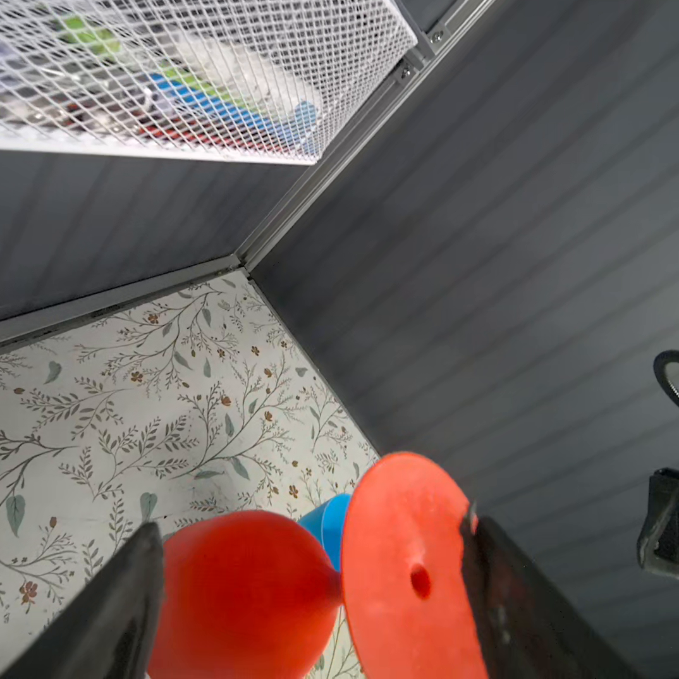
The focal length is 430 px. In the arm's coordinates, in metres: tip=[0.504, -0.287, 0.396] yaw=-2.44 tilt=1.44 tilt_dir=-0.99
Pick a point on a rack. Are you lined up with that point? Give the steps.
Rack: pixel (211, 40)
Going straight down, the gripper lands: below the picture
Error right in the picture: about -0.084 m
Error up in the picture: about 0.223 m
Picture right, in the arm's axes = (cos(yaw), sin(yaw)) = (cos(-2.44), sin(-2.44)) = (-0.764, -0.645)
Picture up, in the arm's axes = (-sin(yaw), cos(yaw)) = (0.645, -0.764)
Move = error right * picture right + error up * picture up = -0.084 * (-0.764, -0.645) + 0.223 * (0.645, -0.764) = (0.208, -0.116) m
Goal = tip + move = (0.504, -0.287) + (0.208, -0.116) = (0.712, -0.403) m
Distance to move = sqrt(0.208^2 + (-0.116)^2) = 0.238 m
Lined up (within 0.02 m)? 0.238 >= 0.02, so no
